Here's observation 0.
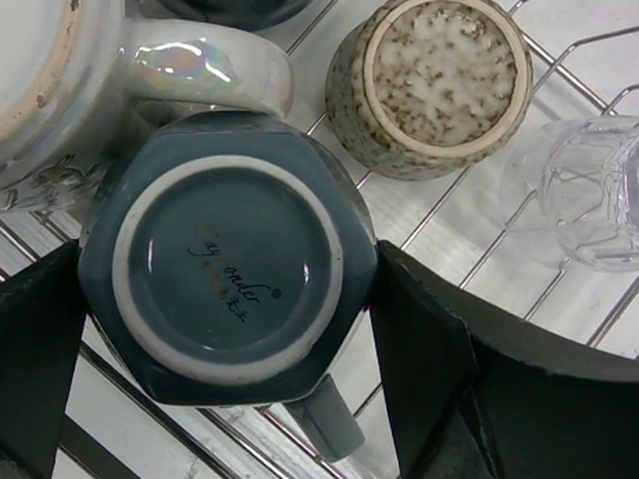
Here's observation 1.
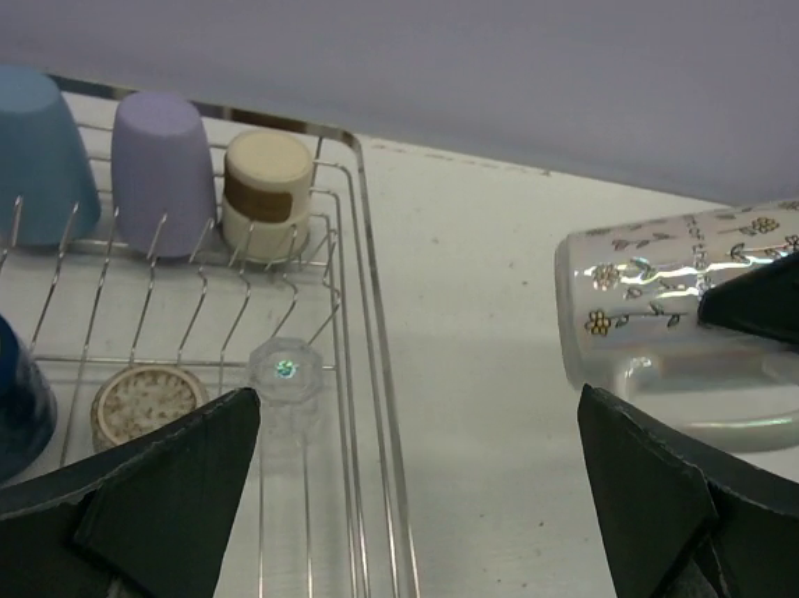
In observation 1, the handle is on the right.
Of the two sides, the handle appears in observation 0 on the left.
